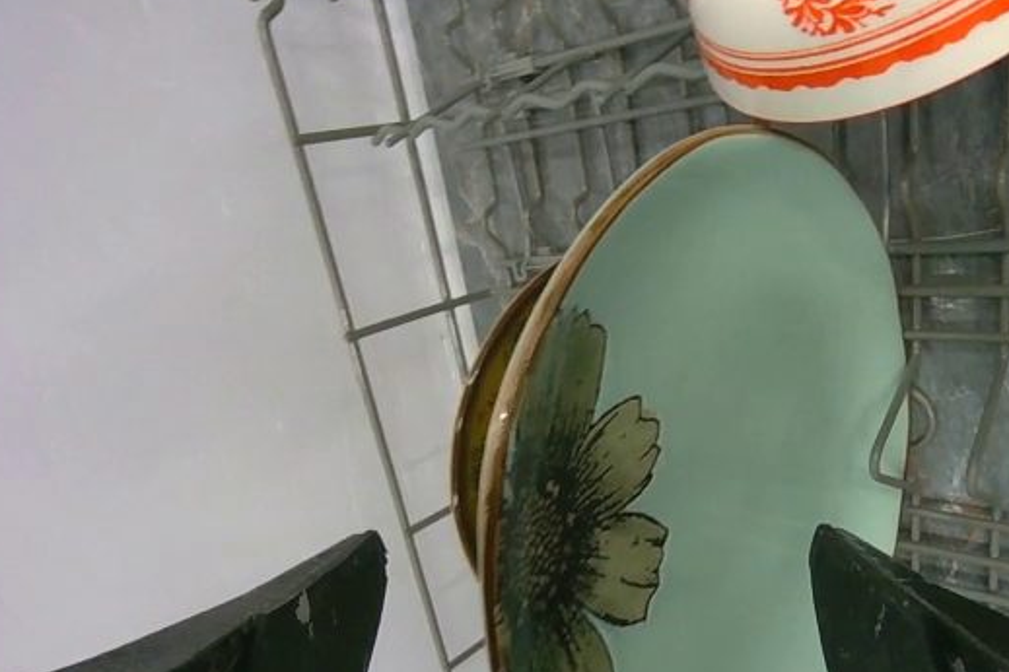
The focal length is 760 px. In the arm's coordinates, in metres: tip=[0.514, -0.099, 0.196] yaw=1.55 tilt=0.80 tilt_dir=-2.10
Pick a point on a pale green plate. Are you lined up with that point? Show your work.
Pale green plate: pixel (731, 470)
Where the gripper would land if it went straight down: (941, 315)
Gap right in the image ≈ -0.017 m
Gap up in the image ≈ -0.025 m
Image right, in the arm's axes = (cos(yaw), sin(yaw)) = (cos(1.55), sin(1.55)) = (0.021, 1.000)
Image up, in the arm's axes = (-sin(yaw), cos(yaw)) = (-1.000, 0.021)
Move = gap right × image right + gap up × image up = -0.017 × (0.021, 1.000) + (-0.025) × (-1.000, 0.021) = (0.025, -0.018) m
Goal = tip + move = (0.514, -0.099) + (0.025, -0.018) = (0.539, -0.117) m
Length of the move = √(0.025² + (-0.018)²) = 0.031 m
Lined up (within 0.02 m)? 0.031 ≥ 0.02, so no
